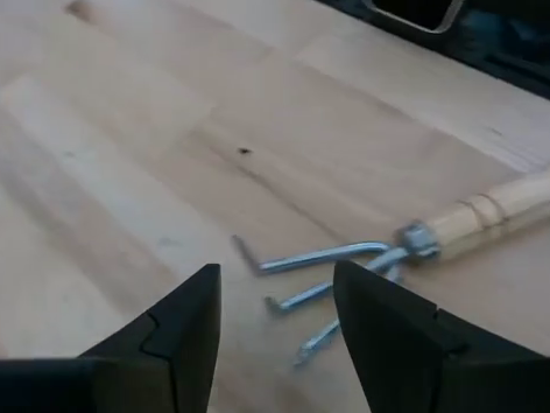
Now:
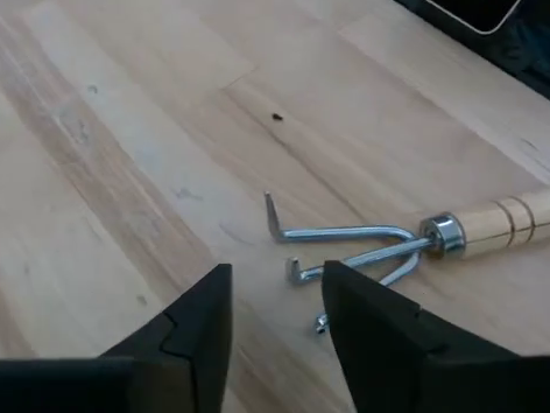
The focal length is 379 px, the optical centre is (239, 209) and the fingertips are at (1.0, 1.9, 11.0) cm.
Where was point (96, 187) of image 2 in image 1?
[84, 250]
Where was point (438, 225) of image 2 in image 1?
[411, 235]
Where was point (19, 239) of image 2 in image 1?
[17, 313]
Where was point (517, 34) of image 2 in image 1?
[470, 26]
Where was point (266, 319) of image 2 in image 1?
[250, 353]
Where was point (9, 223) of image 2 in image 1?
[8, 298]
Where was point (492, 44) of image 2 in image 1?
[449, 41]
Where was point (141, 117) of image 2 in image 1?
[117, 174]
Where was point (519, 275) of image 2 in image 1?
[500, 270]
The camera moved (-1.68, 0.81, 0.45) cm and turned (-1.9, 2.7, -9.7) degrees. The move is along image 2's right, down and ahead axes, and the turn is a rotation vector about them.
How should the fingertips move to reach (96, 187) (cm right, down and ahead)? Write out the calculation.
Match in image 1: (84, 250)
Lens distortion: small
With the camera's turn undone = (84, 250) rotated by (1.9, -2.7, 9.7) degrees = (59, 209)
Shift in x = 59 - 96 = -37 px
Pixels from centre = 59 - 239 = -180 px
Depth = (focal length · move right - pixels from centre · move ahead) / shift = (379 · (-1.68) - (-180) · 0.45) / (-37) = (-636.72 - (-81)) / (-37) = -555.72 / (-37) = 15.0 cm
Right of the camera = (x - centre x) · depth / focal length = (96 - 239) · 15.0 / 379 = -5.7 cm
Down from the camera = (y - centre y) · depth / focal length = (187 - 209) · 15.0 / 379 = -0.9 cm
Offset = (right, down, depth) - fingertips = (-5.7, -0.9, 15.0) - (1.0, 1.9, 11.0) = (-6.7, -2.8, 4.0) cm
Between the fingers? no
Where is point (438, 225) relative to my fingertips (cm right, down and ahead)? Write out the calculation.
Match in image 1: (411, 235)
Lens distortion: small
With the camera's turn undone = (411, 235) rotated by (1.9, -2.7, 9.7) degrees = (384, 249)
Shift in x = 384 - 438 = -54 px
Pixels from centre = 384 - 239 = 145 px
Depth = (focal length · move right - pixels from centre · move ahead) / shift = (379 · (-1.68) - 145 · 0.45) / (-54) = (-636.72 - 65.25) / (-54) = -701.97 / (-54) = 13.0 cm
Right of the camera = (x - centre x) · depth / focal length = (438 - 239) · 13.0 / 379 = 6.8 cm
Down from the camera = (y - centre y) · depth / focal length = (225 - 209) · 13.0 / 379 = 0.5 cm
Offset = (right, down, depth) - fingertips = (6.8, 0.5, 13.0) - (1.0, 1.9, 11.0) = (5.8, -1.4, 2.0) cm
Between the fingers? no
